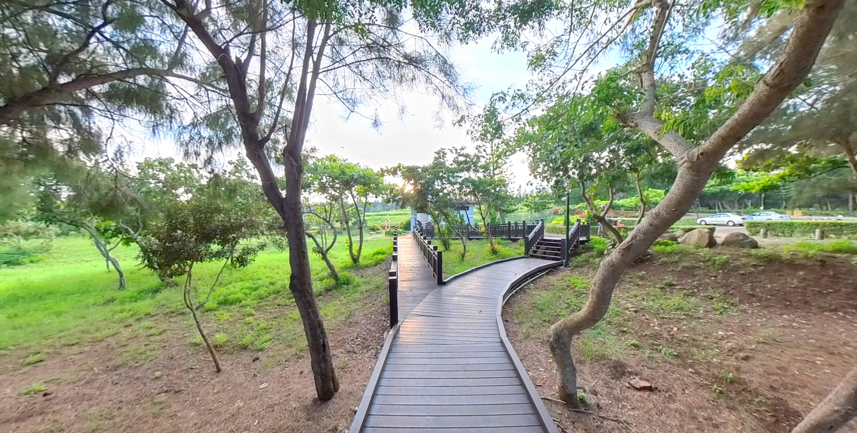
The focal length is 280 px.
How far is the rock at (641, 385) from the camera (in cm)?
333.6
